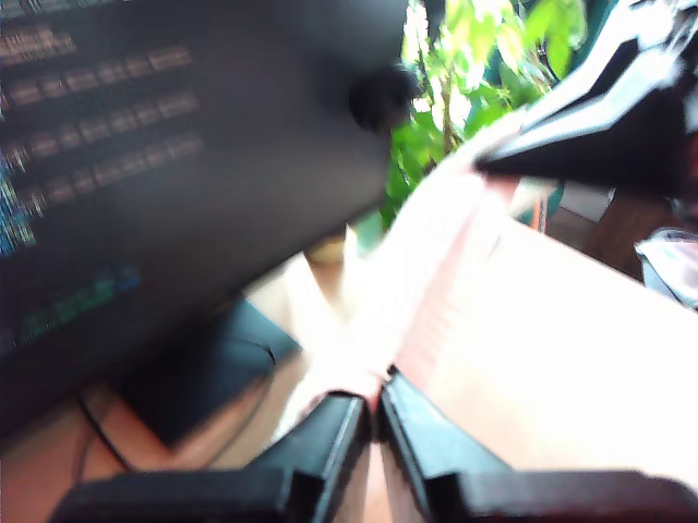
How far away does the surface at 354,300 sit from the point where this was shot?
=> 25.8 in
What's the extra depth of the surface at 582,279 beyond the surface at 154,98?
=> 16.2 in
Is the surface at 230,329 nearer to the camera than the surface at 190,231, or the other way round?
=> the surface at 190,231
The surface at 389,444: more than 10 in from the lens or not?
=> no
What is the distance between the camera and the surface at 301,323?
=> 24.2 in
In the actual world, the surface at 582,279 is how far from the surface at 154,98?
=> 25.3 in
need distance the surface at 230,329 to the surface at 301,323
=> 3.4 in
